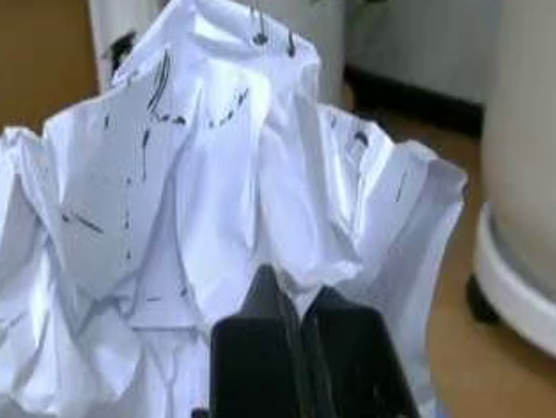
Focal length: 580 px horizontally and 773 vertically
**How much farther from the viewer is the surface at (471,227) than the surface at (544,385)?
Options: 1.0 ft | 3.0 ft | 2.1 ft | 1.4 ft**
1.0 ft

**What's the depth of the surface at (75,2) in this frame?
Options: 3.4 ft | 7.5 ft | 5.0 ft**
5.0 ft

**Does the camera see the surface at (108,50) from a shorter distance than the surface at (351,16)?
Options: No | Yes**
Yes

**Report the depth value at the surface at (38,71).
Options: 2.3 ft | 4.9 ft**
4.9 ft

